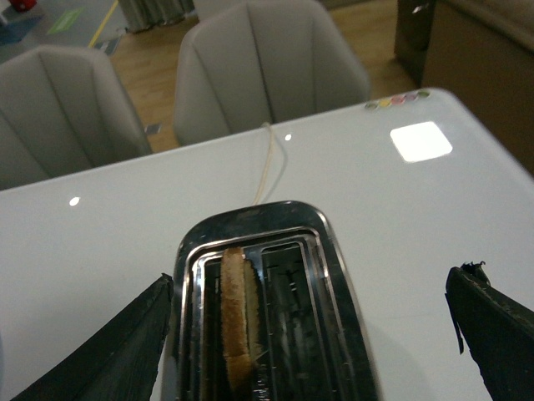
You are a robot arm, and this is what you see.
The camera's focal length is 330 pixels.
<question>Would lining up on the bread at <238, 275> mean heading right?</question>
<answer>No.</answer>
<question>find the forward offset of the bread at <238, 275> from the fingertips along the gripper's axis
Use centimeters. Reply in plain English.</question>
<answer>Along the tool axis, the bread at <238, 275> sits beyond the tool tip by 11.1 centimeters.</answer>
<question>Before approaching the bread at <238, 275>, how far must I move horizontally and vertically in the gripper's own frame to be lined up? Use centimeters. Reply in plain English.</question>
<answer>Aligning the claw with the bread at <238, 275> in the end effector's frame takes 3.0 centimeters left and 9.8 centimeters down.</answer>
